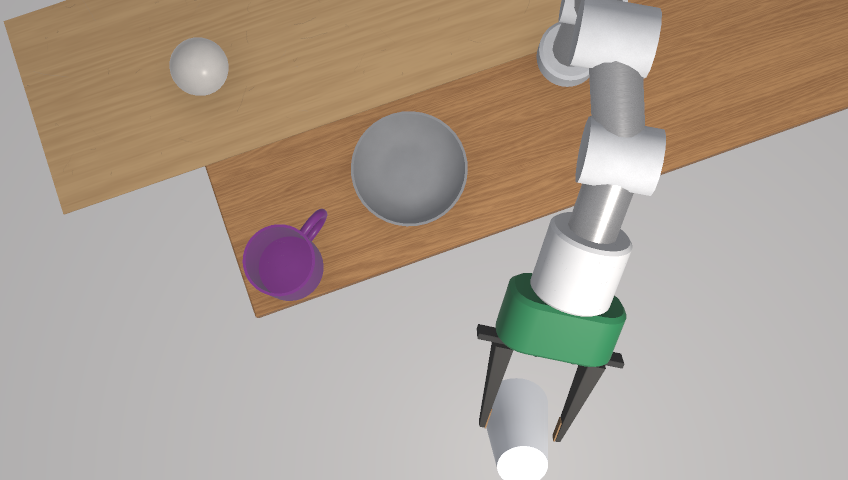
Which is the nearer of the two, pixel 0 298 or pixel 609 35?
pixel 609 35

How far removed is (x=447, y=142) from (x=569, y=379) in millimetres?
724

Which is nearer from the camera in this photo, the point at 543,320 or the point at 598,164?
the point at 598,164

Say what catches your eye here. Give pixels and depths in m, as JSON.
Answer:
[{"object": "cup", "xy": [519, 430], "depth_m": 0.877}, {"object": "ball", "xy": [199, 66], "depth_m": 1.087}]

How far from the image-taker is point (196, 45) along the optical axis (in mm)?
1092

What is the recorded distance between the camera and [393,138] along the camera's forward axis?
113.5cm

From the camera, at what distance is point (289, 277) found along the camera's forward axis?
112.1cm

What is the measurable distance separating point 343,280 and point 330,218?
75 mm

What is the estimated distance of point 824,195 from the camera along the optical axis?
1747 mm

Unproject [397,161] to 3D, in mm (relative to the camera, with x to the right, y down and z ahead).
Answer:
(-31, -93, 1137)

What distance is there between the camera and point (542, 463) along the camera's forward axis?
2.856ft

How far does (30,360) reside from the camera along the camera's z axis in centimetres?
171.5

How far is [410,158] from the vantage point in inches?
44.79

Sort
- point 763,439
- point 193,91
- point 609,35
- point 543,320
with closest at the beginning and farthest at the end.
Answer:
point 609,35, point 543,320, point 193,91, point 763,439

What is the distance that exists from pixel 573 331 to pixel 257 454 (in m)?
1.013

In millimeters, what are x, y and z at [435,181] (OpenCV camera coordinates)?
(14, -69, 1134)

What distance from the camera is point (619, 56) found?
73.8 centimetres

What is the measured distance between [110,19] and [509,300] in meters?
0.643
